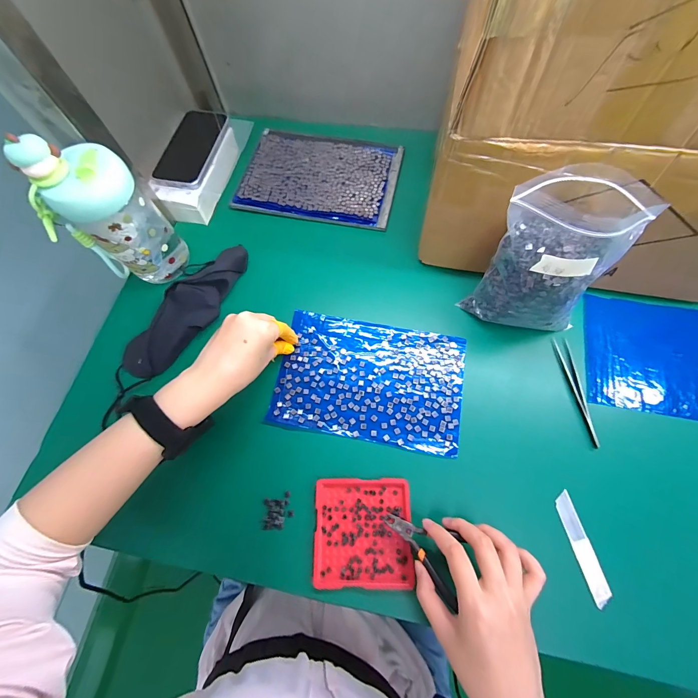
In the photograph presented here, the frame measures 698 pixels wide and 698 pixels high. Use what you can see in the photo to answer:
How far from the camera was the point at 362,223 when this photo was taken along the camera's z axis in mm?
497

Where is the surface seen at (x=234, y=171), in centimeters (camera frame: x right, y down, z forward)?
(-19.2, -29.7, 54.5)

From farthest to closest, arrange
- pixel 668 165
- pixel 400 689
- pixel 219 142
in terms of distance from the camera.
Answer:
pixel 219 142
pixel 400 689
pixel 668 165

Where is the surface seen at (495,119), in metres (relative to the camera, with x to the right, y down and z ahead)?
(0.125, -0.196, 0.278)

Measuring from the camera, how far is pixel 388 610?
1.070 feet

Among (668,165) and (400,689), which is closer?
(668,165)

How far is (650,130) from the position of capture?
0.893 ft

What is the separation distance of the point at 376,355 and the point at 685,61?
35.1 centimetres

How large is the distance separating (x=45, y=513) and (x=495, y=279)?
0.479 meters

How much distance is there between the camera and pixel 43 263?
670mm

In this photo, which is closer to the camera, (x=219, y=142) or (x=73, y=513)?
(x=73, y=513)

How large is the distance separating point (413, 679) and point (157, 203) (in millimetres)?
740

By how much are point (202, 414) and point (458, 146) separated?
1.169 ft

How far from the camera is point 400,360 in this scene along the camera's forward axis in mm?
416

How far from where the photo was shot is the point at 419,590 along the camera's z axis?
0.292 m

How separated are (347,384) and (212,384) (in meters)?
0.158

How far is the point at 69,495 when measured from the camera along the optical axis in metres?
0.270

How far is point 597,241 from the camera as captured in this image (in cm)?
32.5

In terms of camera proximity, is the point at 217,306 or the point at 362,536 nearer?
the point at 362,536

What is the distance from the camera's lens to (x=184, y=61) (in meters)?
0.521

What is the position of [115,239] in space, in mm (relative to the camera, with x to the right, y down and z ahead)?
(-279, -131, 389)

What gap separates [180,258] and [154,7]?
0.343 metres

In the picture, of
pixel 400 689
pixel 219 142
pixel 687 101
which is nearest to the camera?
pixel 687 101
